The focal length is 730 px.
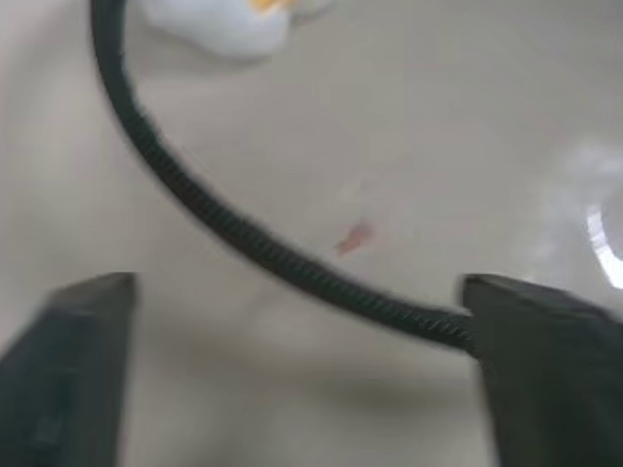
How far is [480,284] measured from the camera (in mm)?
108

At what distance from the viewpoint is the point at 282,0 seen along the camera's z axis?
0.692 ft

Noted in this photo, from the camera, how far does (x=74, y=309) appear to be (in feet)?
0.267

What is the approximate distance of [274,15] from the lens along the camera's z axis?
212 millimetres
